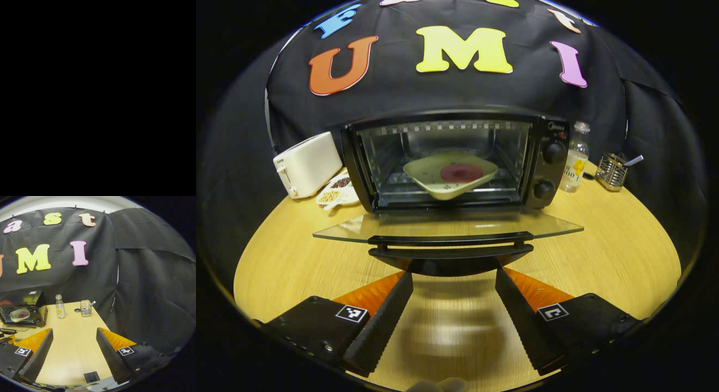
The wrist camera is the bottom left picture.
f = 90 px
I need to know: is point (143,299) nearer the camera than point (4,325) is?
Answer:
no
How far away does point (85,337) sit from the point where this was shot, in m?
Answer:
0.419
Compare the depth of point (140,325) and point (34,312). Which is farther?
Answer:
point (140,325)
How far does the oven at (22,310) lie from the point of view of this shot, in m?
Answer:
0.396
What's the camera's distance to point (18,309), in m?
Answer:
0.385
